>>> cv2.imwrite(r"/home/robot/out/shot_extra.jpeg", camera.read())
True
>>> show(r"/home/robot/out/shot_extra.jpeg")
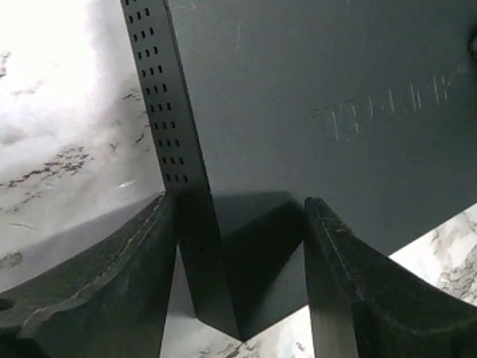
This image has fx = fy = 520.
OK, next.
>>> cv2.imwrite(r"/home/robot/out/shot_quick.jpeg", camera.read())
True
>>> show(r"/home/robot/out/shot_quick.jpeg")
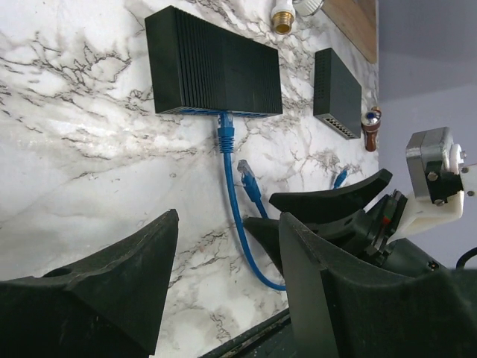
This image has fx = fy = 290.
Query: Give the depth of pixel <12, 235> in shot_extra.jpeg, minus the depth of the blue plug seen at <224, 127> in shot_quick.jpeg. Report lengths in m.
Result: -0.113 m
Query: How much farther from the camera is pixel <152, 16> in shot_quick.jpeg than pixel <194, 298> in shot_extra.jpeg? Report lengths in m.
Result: 0.040 m
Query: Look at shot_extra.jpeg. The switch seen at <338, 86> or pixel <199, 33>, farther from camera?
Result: The switch seen at <338, 86>
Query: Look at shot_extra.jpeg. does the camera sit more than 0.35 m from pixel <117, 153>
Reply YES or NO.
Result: NO
